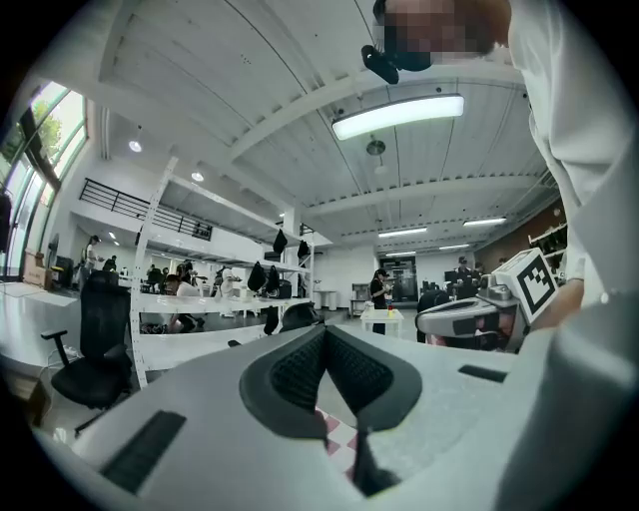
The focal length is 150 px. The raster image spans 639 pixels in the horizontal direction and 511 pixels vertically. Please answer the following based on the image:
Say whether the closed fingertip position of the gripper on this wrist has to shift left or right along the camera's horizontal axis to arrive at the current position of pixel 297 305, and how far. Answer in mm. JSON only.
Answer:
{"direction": "left", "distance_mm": 177}

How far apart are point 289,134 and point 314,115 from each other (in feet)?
1.240

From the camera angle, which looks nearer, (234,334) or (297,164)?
(234,334)

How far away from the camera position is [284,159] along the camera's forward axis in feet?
6.025

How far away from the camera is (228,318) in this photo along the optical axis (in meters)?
3.226

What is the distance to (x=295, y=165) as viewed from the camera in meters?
1.961

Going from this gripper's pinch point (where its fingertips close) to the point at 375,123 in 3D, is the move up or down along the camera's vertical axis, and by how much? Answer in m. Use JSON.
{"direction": "up", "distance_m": 1.157}

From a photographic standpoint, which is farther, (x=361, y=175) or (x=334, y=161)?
(x=361, y=175)

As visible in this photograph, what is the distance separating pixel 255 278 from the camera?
1.248m

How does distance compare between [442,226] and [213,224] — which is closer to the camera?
[213,224]

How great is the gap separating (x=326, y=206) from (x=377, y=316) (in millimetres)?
2193

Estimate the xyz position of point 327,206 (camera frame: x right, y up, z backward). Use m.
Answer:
(0.116, 0.942, -2.908)

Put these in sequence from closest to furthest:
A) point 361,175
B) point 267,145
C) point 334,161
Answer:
point 267,145 < point 334,161 < point 361,175

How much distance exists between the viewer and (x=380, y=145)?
1.200 m

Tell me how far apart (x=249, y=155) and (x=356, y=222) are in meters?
2.901

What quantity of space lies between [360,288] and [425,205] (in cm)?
330.2

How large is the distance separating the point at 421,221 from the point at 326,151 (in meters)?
3.229

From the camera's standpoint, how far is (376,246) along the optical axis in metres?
5.447

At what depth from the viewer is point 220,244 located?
17.922ft

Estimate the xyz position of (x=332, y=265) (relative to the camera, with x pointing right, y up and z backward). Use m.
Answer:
(0.384, -0.447, -5.290)

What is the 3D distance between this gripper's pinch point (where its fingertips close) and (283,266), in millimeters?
1595

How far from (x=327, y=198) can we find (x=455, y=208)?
297.8 cm

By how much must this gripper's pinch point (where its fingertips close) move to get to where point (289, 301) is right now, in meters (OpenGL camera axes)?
(-0.390, -0.509, -1.561)

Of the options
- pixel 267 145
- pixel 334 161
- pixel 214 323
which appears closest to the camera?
pixel 267 145

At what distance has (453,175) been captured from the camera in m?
1.810

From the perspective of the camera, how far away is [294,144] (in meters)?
1.601

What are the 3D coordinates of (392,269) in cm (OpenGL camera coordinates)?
(281.5, -66.3, -565.1)
